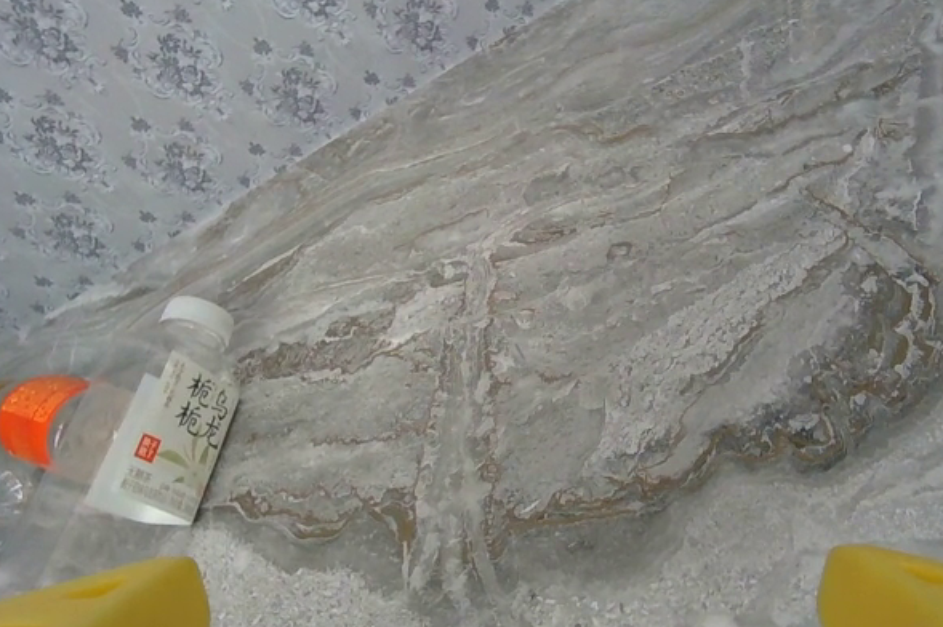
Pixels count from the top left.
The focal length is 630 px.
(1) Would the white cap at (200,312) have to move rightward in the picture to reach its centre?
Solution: yes
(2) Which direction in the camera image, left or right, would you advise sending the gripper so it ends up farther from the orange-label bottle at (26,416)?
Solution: right
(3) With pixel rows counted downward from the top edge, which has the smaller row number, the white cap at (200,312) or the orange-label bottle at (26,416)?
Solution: the white cap
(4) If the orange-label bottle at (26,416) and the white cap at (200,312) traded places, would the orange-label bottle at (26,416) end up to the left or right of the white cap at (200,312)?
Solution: right
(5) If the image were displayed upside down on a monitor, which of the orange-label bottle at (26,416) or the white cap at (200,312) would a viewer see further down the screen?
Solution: the white cap
